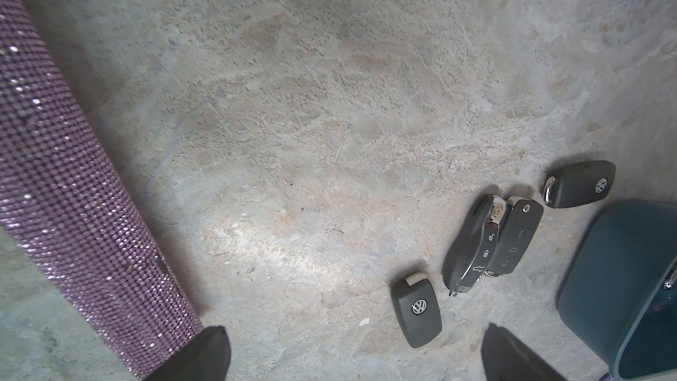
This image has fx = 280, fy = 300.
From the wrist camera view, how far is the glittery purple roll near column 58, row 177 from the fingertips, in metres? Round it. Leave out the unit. 0.12
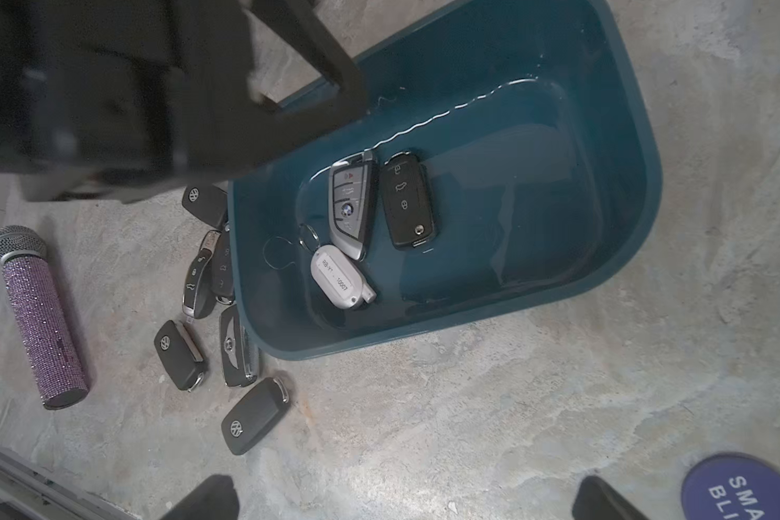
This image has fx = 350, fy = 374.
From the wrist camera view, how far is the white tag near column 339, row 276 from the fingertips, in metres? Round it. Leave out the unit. 0.19
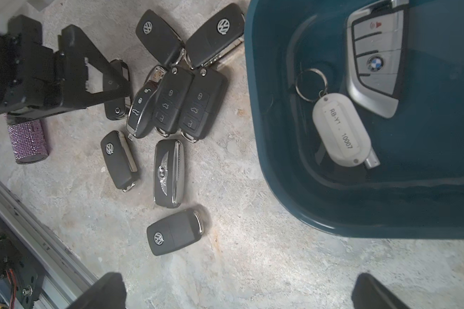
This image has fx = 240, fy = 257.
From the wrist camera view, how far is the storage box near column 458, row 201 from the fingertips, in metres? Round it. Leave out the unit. 0.15
